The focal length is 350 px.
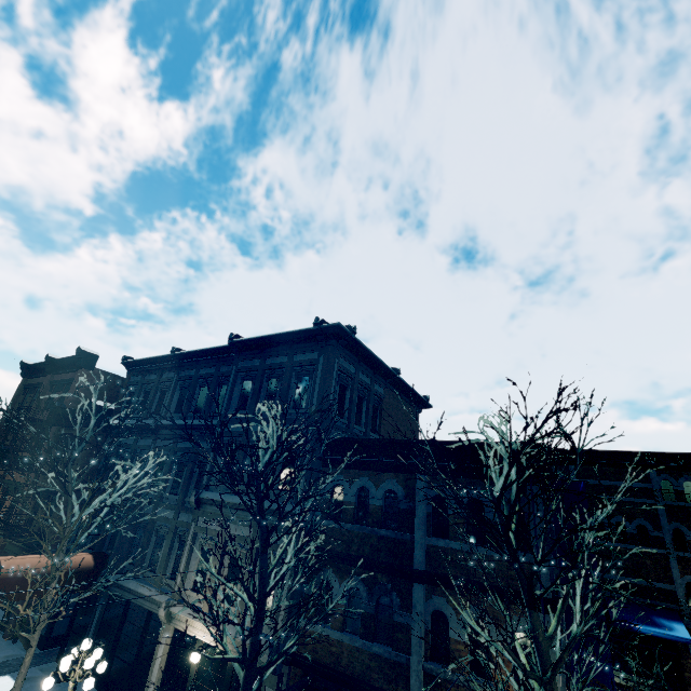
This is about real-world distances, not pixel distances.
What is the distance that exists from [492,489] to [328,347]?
8.96m

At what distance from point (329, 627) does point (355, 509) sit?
3290mm

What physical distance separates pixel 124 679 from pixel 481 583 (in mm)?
14208

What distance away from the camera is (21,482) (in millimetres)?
22531

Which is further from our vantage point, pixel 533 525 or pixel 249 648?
pixel 533 525

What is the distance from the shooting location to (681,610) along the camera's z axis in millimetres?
17266

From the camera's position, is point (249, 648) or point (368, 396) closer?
point (249, 648)

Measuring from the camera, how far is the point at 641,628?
16.8 m

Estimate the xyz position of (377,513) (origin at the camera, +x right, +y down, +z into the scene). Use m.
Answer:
(1.00, 5.28, 10.86)

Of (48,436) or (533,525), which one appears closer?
(533,525)

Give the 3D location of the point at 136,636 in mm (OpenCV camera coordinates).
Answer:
(-8211, 11435, 13578)

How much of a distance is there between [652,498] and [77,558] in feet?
97.8

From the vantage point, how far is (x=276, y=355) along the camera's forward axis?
609 inches

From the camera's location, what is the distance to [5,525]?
20219mm

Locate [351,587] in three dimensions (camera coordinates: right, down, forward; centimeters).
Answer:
(18, 736, 1048)

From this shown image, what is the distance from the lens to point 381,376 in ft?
57.8

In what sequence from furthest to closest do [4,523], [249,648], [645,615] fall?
[4,523] → [645,615] → [249,648]

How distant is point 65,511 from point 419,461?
1976cm

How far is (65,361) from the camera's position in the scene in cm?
2577

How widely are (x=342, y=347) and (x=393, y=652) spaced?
9.82 m

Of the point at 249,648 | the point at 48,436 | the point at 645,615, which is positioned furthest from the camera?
the point at 645,615

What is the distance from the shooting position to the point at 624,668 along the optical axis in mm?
17969

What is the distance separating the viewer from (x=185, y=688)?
448 inches
